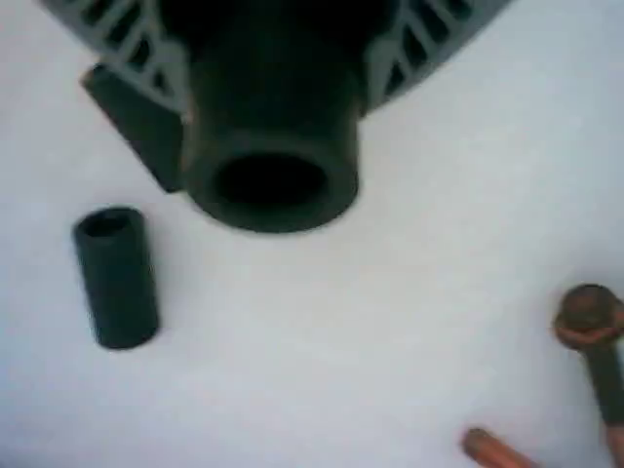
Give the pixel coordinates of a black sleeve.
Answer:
(123, 288)

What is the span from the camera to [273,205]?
0.085m

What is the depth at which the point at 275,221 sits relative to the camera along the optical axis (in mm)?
85
